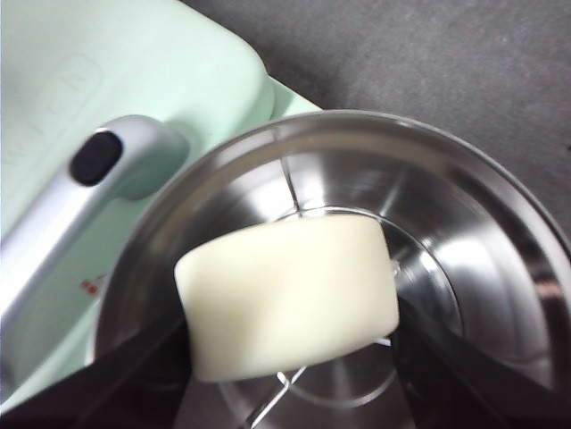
**Question:** Please estimate the real-world length of the smooth off-white bun at (290, 309), taking its longest visible dimension. (Unit: cm) No need to be exact. Just the number.
**Answer:** 6

